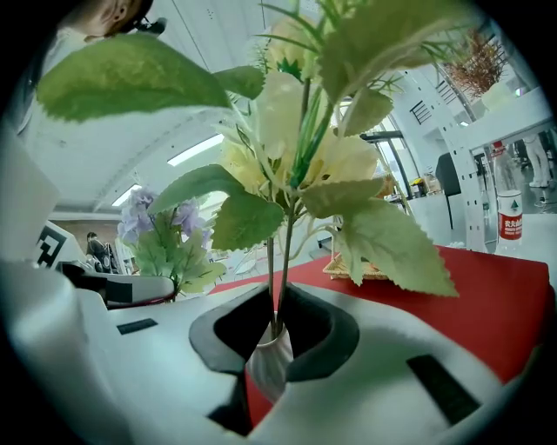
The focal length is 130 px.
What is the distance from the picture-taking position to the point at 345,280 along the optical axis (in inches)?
11.94

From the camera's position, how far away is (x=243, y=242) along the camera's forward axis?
0.085 metres

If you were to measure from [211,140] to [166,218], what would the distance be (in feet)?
7.656

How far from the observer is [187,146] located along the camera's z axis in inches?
71.98

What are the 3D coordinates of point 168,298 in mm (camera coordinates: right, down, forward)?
(-123, 89, 108)

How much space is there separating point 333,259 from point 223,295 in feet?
1.083

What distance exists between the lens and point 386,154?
3.408 metres

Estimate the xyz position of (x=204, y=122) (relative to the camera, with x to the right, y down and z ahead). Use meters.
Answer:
(-1.162, -1.527, 1.621)

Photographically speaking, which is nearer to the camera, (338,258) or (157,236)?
(157,236)

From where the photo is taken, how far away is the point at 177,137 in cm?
166.3

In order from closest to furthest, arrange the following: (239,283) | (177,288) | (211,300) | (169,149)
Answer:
(211,300)
(177,288)
(239,283)
(169,149)

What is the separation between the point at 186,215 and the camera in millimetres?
154

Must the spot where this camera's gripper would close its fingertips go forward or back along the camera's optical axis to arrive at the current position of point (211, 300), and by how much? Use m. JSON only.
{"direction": "back", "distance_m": 0.033}

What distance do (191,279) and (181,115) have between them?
8.054 ft

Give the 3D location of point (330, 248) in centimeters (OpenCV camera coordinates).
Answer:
(106.3, 59.1, 255.5)

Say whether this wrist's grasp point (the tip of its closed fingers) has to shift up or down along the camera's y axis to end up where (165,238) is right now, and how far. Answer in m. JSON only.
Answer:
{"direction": "up", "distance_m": 0.027}

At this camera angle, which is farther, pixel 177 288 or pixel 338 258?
pixel 338 258

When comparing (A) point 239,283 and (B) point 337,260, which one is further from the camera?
(A) point 239,283

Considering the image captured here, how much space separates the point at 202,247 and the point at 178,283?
5.8cm

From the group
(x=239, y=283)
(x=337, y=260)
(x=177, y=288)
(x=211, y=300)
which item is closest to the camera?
(x=211, y=300)

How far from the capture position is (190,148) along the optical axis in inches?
72.88

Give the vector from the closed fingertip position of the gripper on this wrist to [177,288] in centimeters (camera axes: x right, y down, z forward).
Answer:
(-11.9, 3.3, 2.2)

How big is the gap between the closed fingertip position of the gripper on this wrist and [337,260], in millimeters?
299

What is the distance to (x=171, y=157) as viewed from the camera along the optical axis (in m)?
1.880

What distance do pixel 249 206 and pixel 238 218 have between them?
0.035 ft

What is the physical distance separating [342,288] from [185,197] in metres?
0.347

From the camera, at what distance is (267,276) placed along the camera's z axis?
518 mm
